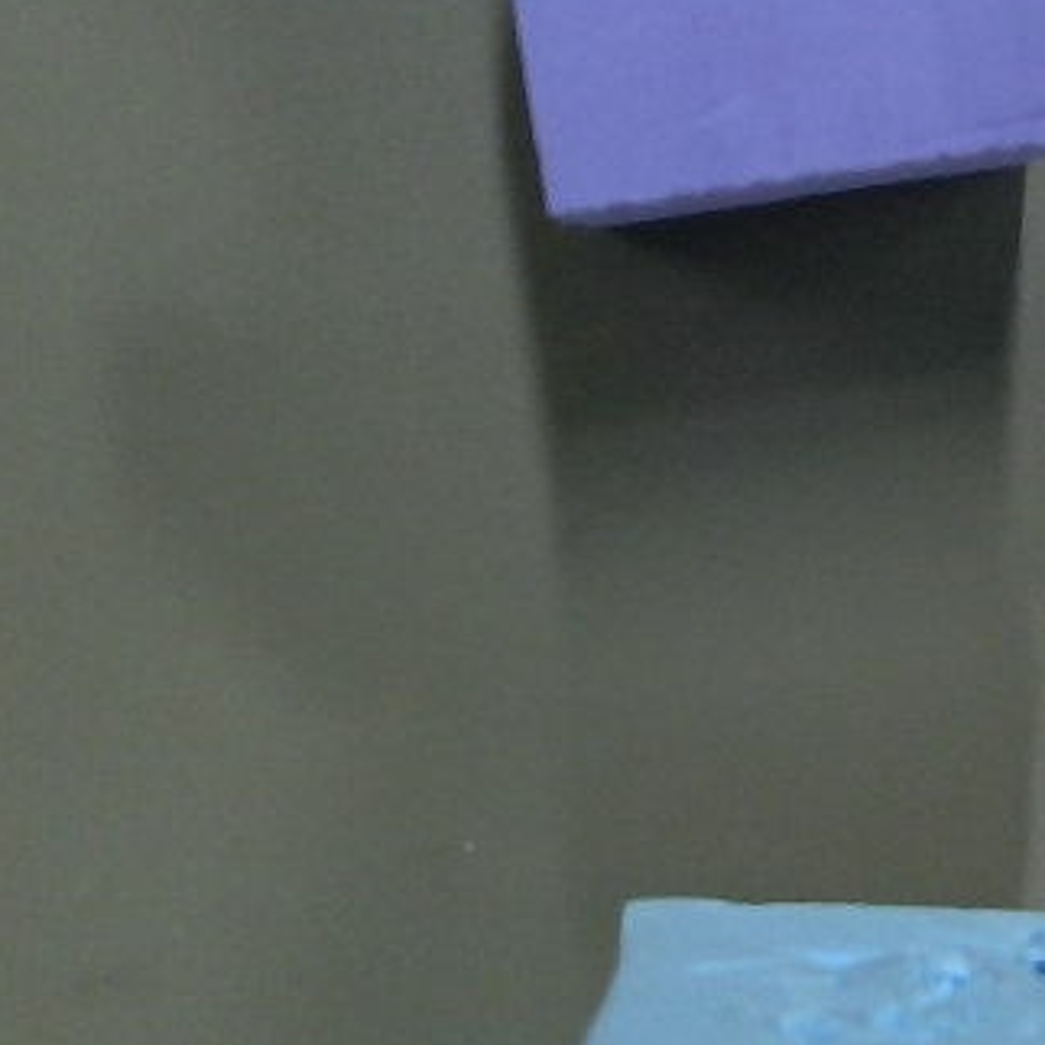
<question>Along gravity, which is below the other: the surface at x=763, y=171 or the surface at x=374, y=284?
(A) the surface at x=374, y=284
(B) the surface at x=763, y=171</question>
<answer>A</answer>
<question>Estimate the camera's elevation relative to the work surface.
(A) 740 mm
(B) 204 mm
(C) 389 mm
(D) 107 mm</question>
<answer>B</answer>
